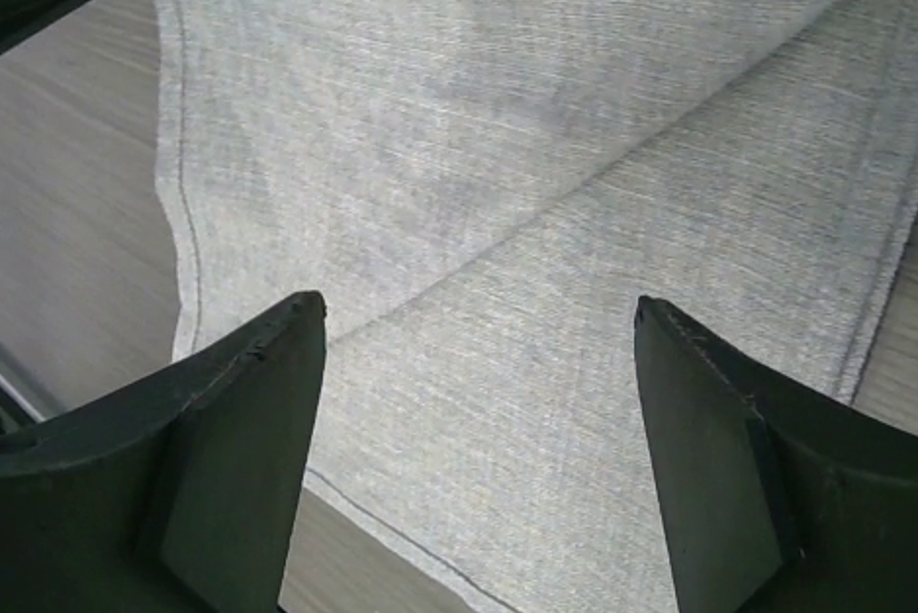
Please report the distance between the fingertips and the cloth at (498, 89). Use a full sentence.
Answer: Distance from the claw tips to the cloth at (498, 89) is estimated at 7.6 cm.
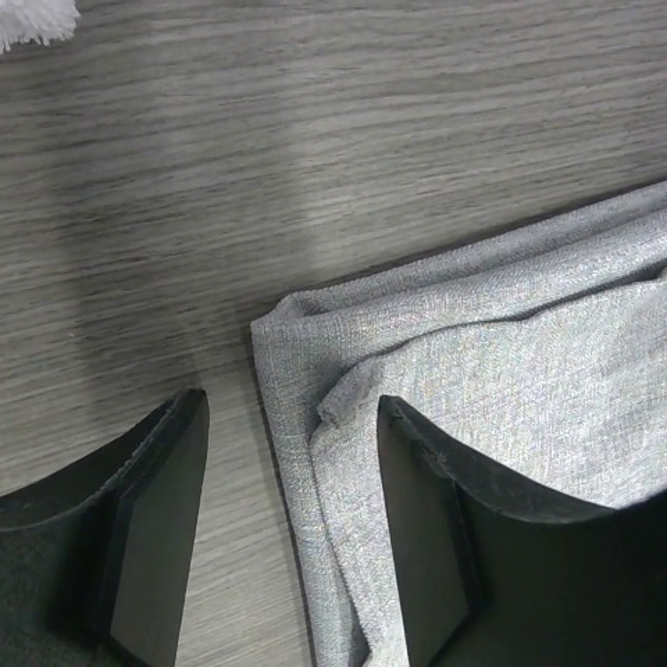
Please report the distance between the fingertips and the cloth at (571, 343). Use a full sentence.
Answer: Distance from the claw tips to the cloth at (571, 343) is estimated at 10.6 cm.
